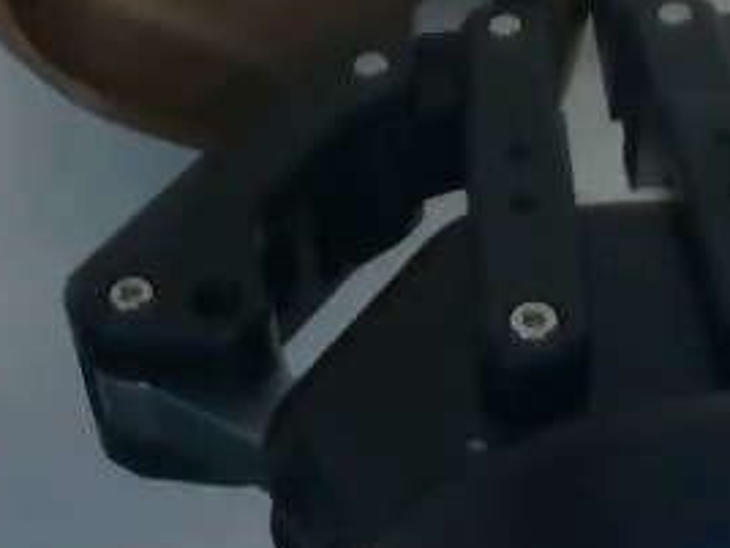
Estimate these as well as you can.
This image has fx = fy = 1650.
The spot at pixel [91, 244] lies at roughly 337 millimetres from the camera.
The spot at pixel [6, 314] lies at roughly 350 millimetres from the camera.
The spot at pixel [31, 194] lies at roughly 327 millimetres from the camera.
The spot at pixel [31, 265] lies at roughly 340 millimetres from the camera.
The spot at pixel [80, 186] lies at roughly 326 millimetres from the camera.
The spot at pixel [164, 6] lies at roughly 252 millimetres from the camera.
